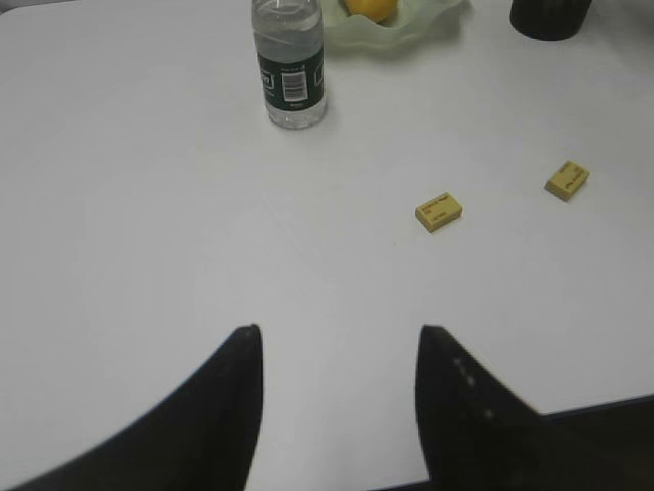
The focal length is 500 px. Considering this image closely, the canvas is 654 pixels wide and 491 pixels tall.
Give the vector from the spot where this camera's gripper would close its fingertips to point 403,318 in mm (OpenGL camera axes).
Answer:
(54, -37, -247)

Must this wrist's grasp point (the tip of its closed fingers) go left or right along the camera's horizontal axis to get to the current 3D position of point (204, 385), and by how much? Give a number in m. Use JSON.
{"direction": "left", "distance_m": 0.024}

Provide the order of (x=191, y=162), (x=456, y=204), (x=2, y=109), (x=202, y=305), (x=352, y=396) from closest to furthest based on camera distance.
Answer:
1. (x=352, y=396)
2. (x=202, y=305)
3. (x=456, y=204)
4. (x=191, y=162)
5. (x=2, y=109)

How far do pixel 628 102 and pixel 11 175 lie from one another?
58.6 cm

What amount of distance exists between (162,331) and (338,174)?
0.649ft

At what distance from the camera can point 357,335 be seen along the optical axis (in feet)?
1.187

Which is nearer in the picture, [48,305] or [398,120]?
[48,305]

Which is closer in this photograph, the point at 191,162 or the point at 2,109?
the point at 191,162

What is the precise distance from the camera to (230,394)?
0.291 feet

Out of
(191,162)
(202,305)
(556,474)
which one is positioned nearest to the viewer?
(556,474)

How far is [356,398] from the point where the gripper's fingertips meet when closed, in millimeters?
231

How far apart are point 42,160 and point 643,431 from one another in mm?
527

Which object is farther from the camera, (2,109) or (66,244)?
(2,109)

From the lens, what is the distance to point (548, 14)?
0.537m

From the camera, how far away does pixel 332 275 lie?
0.391 meters

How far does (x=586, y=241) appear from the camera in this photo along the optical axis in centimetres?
40.1

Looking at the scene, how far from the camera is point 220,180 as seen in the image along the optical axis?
452 mm

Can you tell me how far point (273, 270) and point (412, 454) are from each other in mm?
164

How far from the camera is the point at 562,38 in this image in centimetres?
55.2

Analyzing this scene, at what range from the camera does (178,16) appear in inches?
23.71

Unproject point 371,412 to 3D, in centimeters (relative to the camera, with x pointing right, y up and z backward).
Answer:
(2.9, -12.3, -33.0)

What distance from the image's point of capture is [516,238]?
1.327 feet

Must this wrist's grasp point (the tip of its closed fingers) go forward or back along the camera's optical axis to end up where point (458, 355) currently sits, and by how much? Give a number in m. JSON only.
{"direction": "back", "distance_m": 0.020}

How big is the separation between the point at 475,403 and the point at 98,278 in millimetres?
374

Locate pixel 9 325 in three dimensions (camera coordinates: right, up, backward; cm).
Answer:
(-23.5, -7.4, -37.6)

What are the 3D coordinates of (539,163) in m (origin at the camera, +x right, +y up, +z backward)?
(0.189, 0.055, -0.450)

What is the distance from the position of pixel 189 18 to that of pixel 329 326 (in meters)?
0.427
